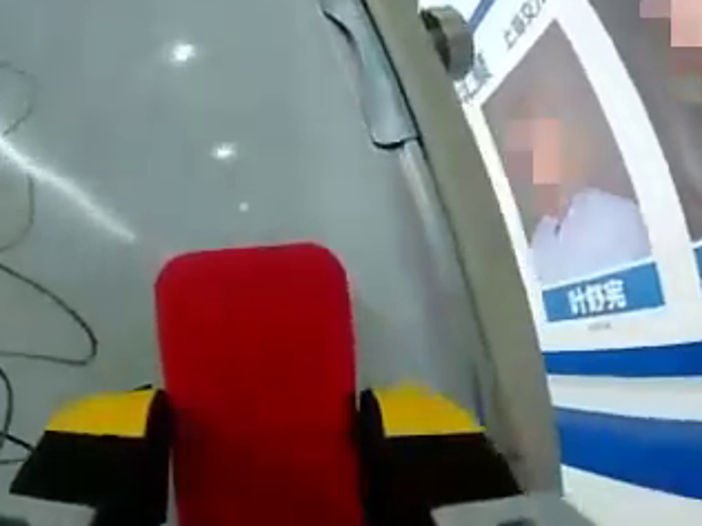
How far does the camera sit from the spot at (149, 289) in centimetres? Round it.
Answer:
15 cm.
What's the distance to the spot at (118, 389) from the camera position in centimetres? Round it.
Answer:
15 cm.
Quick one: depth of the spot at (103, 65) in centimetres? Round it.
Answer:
16 cm.
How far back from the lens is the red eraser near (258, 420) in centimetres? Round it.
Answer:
10 cm.
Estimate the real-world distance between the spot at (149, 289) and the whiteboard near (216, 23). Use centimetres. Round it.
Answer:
12 cm.
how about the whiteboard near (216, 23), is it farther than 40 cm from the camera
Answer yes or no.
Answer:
No.
